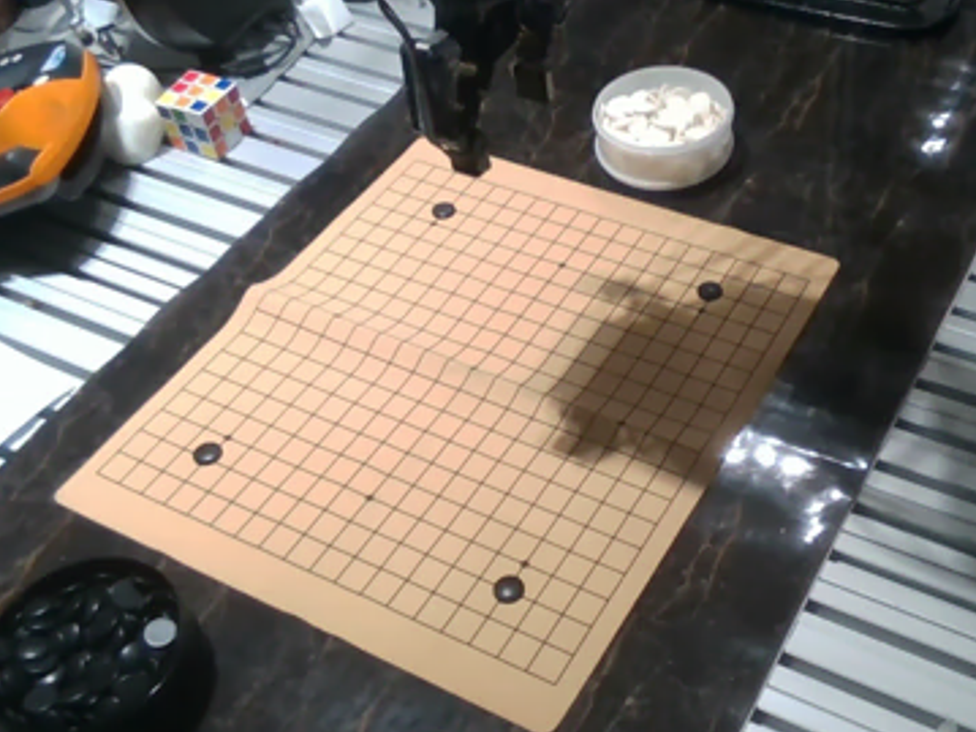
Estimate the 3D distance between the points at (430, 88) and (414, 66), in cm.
1.5
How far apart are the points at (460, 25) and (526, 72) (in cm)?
11.6
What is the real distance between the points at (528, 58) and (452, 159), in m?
0.097
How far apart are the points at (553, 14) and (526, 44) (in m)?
0.027
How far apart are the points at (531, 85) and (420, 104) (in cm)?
12.2
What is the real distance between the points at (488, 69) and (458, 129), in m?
0.041
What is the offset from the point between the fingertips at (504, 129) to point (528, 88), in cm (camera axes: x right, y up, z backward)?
1.4, 3.3, -2.2
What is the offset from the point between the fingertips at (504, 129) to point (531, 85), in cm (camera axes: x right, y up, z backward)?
1.6, 3.4, -1.9
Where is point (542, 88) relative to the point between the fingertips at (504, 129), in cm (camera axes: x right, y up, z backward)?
2.4, 3.1, -1.6
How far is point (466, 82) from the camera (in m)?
0.764
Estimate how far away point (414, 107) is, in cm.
75.3
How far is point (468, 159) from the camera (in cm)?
79.8
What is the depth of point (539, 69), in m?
0.843
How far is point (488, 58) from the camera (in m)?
0.762
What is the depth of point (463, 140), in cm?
78.5
